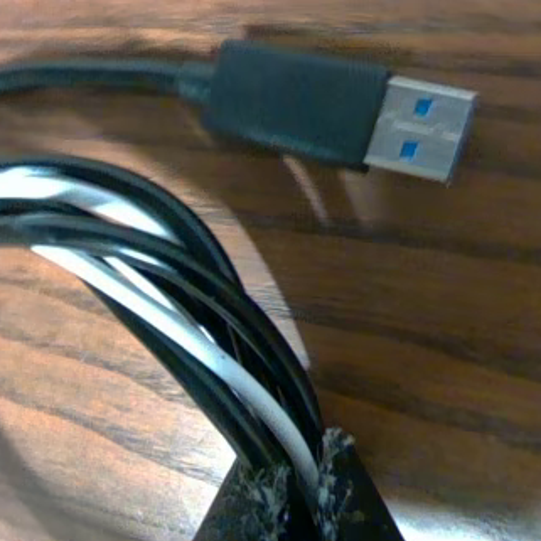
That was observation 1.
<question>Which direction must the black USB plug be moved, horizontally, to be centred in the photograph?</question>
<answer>left</answer>
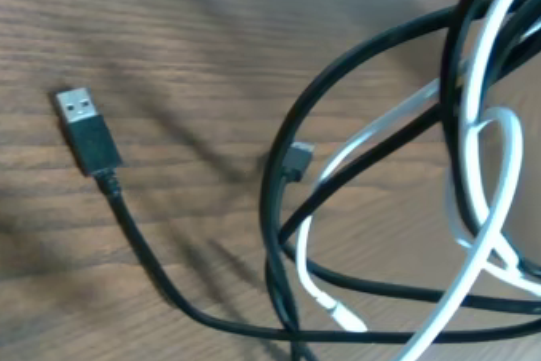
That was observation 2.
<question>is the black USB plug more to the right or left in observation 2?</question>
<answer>left</answer>
